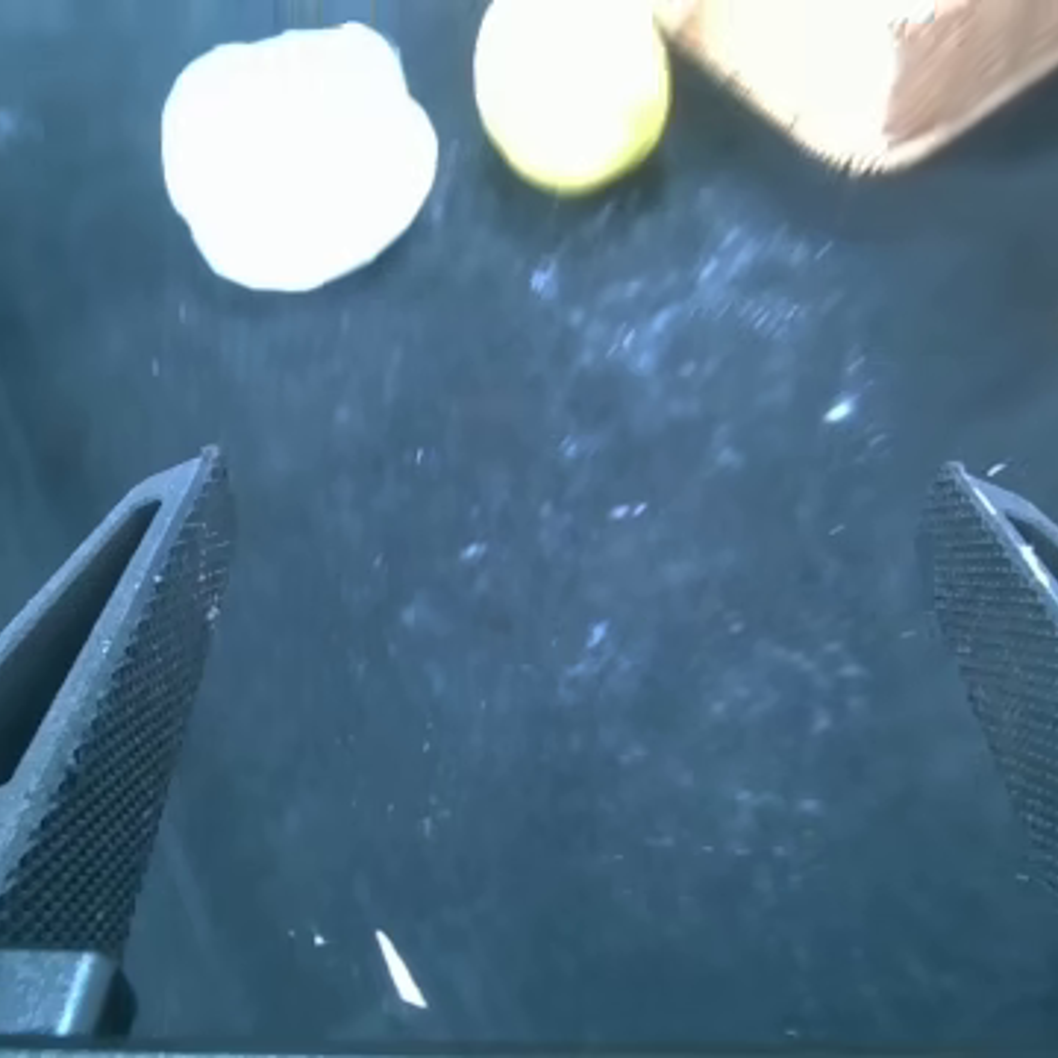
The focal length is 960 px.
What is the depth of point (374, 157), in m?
0.388
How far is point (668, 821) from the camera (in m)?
0.262
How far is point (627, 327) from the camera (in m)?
0.334
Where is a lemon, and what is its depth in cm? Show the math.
Pixel: (574, 57)
Edges: (477, 96), (668, 96)
Size in pixels = 668 − 477 = 191 px
True size ≈ 6.9 cm
Distance from the camera = focal length × true size ÷ size in pixels = 960 × 6.9 ÷ 191 = 34.7 cm
